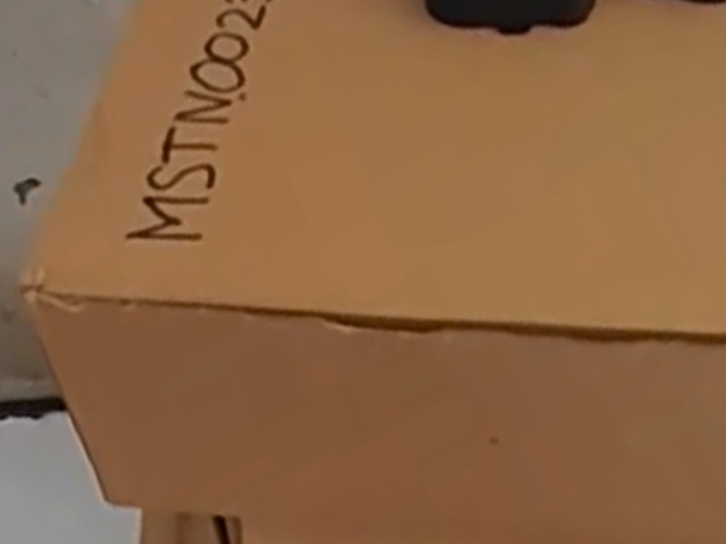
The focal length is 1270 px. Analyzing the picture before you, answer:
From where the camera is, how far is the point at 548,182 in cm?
34.0

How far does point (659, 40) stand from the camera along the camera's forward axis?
0.37 metres

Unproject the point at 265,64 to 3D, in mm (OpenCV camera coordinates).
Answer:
(-28, -60, 364)

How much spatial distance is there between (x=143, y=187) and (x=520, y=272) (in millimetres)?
101

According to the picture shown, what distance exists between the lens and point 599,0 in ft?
1.22

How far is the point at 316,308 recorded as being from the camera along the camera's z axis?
30.5 centimetres

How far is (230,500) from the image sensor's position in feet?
1.25

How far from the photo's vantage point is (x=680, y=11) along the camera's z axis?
0.37 meters

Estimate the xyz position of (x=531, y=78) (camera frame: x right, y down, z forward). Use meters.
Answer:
(0.048, -0.056, 0.359)

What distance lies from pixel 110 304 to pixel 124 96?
0.219ft

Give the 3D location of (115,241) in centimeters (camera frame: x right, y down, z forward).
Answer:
(-6.2, -0.8, 32.2)

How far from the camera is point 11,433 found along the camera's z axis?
1.62 metres

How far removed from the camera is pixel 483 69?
14.23 inches

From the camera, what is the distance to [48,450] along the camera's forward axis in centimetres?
159.5
